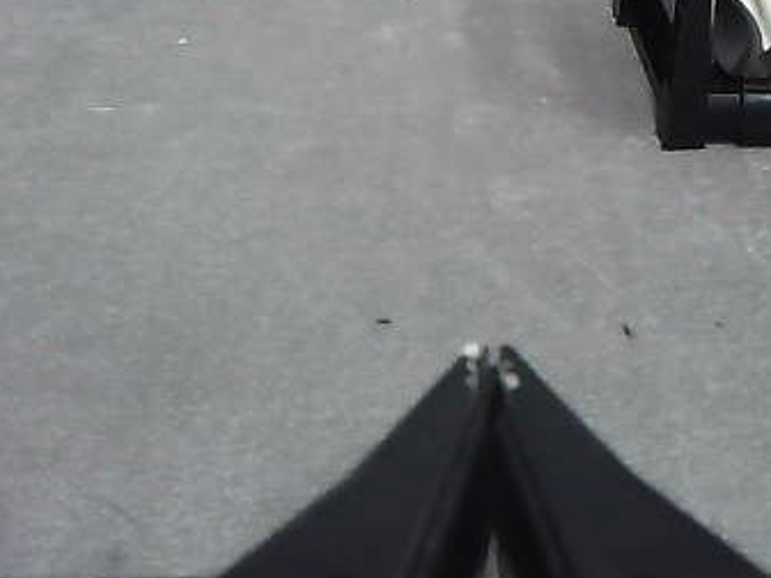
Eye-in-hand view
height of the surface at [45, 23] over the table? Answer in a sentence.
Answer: Its height is 0.000 metres.
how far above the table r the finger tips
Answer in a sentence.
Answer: The drop is 0.122 metres.
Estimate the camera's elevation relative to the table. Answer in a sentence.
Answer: The camera is at 0.219 metres.
